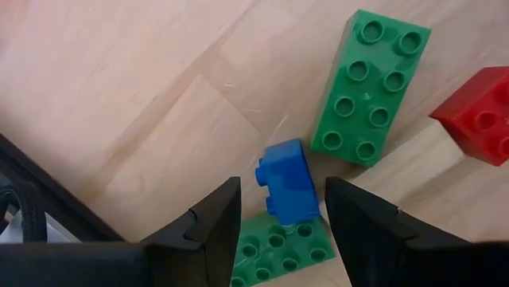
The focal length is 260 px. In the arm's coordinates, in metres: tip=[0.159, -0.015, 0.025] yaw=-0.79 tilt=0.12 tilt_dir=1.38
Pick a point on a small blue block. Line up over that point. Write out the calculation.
Small blue block: pixel (288, 185)
Going straight down, the gripper lands at: (280, 184)
Error right in the picture ≈ 0.004 m
Error up in the picture ≈ 0.000 m
Picture right, in the arm's axes = (cos(yaw), sin(yaw)) = (cos(-0.79), sin(-0.79)) = (0.704, -0.710)
Picture up, in the arm's axes = (-sin(yaw), cos(yaw)) = (0.710, 0.704)
Move = error right · picture right + error up · picture up = 0.004 · (0.704, -0.710) + 0.000 · (0.710, 0.704) = (0.003, -0.003) m
Goal = tip + move = (0.159, -0.015) + (0.003, -0.003) = (0.162, -0.018) m
Length of the move = √(0.003² + (-0.003)²) = 0.004 m
Already lined up (within 0.02 m)? 0.004 < 0.02, so yes
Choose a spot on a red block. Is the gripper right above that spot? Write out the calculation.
Red block: pixel (481, 115)
Going straight down, the gripper lands at: (280, 184)
Error right in the picture ≈ 0.087 m
Error up in the picture ≈ 0.031 m
Picture right, in the arm's axes = (cos(yaw), sin(yaw)) = (cos(-0.79), sin(-0.79)) = (0.704, -0.710)
Picture up, in the arm's axes = (-sin(yaw), cos(yaw)) = (0.710, 0.704)
Move = error right · picture right + error up · picture up = 0.087 · (0.704, -0.710) + 0.031 · (0.710, 0.704) = (0.083, -0.040) m
Goal = tip + move = (0.159, -0.015) + (0.083, -0.040) = (0.242, -0.055) m
Length of the move = √(0.083² + (-0.040)²) = 0.092 m
Lined up (within 0.02 m)? 0.092 ≥ 0.02, so no
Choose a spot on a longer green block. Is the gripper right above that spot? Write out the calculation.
Longer green block: pixel (372, 88)
Going straight down, the gripper lands at: (280, 184)
Error right in the picture ≈ 0.040 m
Error up in the picture ≈ 0.042 m
Picture right, in the arm's axes = (cos(yaw), sin(yaw)) = (cos(-0.79), sin(-0.79)) = (0.704, -0.710)
Picture up, in the arm's axes = (-sin(yaw), cos(yaw)) = (0.710, 0.704)
Move = error right · picture right + error up · picture up = 0.040 · (0.704, -0.710) + 0.042 · (0.710, 0.704) = (0.058, 0.001) m
Goal = tip + move = (0.159, -0.015) + (0.058, 0.001) = (0.217, -0.014) m
Length of the move = √(0.058² + 0.001²) = 0.058 m
Lined up (within 0.02 m)? 0.058 ≥ 0.02, so no
